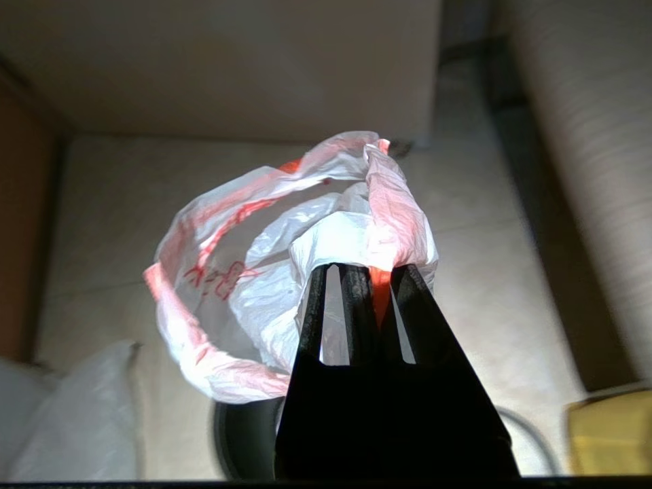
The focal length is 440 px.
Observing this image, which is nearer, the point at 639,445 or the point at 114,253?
the point at 639,445

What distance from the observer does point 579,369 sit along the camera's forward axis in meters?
0.785

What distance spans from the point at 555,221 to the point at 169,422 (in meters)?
0.887

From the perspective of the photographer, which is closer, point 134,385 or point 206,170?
point 134,385

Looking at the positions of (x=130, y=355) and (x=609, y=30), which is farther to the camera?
(x=130, y=355)

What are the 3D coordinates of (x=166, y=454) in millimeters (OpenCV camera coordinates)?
(-319, 419, 867)

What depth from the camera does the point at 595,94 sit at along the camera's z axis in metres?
0.535

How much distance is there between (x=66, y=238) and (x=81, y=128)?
0.294m

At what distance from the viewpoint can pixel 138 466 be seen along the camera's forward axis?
819mm

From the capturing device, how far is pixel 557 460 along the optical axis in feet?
2.432

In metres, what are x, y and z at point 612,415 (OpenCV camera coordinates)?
(0.409, 0.245, 0.623)

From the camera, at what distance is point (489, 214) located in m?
0.926

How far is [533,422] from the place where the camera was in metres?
0.770

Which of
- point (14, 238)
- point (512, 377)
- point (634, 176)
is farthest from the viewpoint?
point (14, 238)

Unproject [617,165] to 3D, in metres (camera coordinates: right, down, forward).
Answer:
(0.334, -0.091, 0.503)

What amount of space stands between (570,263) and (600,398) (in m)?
0.249

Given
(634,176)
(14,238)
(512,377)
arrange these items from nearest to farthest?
1. (634,176)
2. (512,377)
3. (14,238)

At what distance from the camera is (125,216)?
109.1 cm

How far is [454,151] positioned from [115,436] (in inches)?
36.22

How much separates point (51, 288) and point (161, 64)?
0.583 m

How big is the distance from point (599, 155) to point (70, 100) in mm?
1110

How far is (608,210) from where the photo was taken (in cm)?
50.0

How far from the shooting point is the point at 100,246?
1071mm
